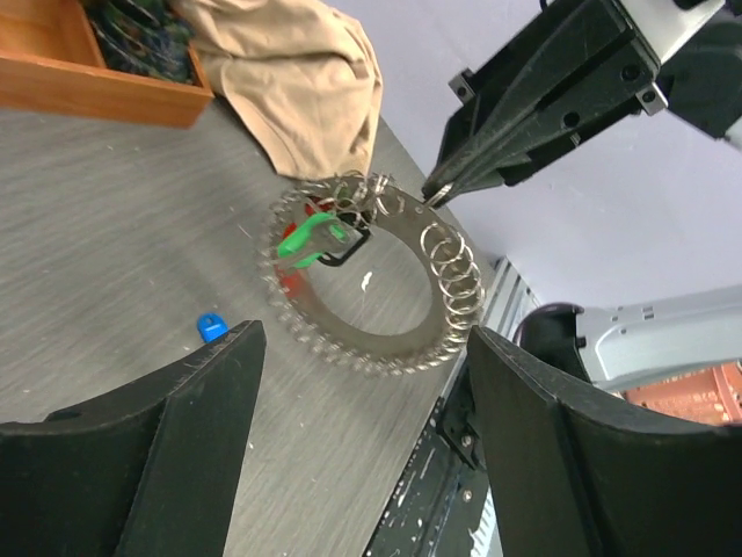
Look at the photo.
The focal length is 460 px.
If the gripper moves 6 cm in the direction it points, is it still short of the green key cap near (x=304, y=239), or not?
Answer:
yes
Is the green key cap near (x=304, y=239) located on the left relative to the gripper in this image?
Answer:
yes
